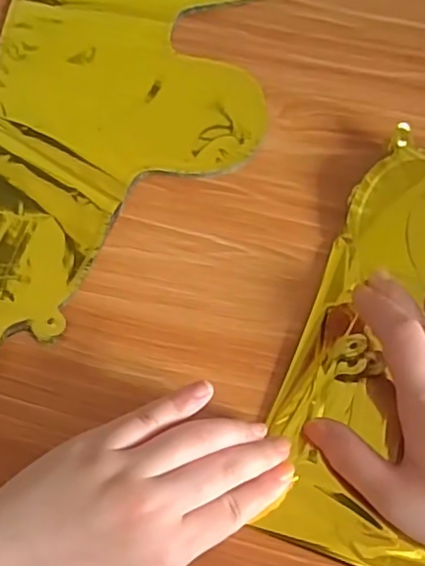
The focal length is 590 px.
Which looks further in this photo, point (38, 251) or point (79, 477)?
point (38, 251)

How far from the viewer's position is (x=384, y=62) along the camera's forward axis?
444 mm

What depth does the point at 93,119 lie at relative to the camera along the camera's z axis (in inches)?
16.19

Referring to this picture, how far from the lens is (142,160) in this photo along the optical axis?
397 mm

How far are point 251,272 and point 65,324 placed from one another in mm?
114

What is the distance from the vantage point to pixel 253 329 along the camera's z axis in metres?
0.34

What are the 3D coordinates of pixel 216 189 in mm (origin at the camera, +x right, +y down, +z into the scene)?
(2, -56, 390)

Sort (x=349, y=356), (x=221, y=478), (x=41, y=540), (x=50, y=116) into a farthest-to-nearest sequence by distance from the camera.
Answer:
1. (x=50, y=116)
2. (x=349, y=356)
3. (x=221, y=478)
4. (x=41, y=540)

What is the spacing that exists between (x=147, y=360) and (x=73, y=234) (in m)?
0.09

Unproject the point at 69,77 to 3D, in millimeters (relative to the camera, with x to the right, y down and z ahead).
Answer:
(-98, -135, 425)

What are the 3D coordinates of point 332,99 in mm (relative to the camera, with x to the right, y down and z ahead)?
(78, -117, 428)

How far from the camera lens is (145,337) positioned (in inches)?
13.29

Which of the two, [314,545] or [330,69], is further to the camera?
[330,69]

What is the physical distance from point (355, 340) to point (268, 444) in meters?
0.08

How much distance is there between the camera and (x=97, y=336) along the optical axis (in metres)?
0.34

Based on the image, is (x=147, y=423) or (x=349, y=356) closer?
(x=147, y=423)

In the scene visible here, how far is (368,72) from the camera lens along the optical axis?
0.44m

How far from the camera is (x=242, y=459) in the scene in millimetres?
275

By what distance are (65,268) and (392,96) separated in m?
0.25

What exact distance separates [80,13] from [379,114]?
22.3 cm

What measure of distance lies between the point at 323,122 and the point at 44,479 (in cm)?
29.0

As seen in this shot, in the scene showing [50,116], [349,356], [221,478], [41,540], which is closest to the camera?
[41,540]

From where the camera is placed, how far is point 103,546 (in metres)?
0.24
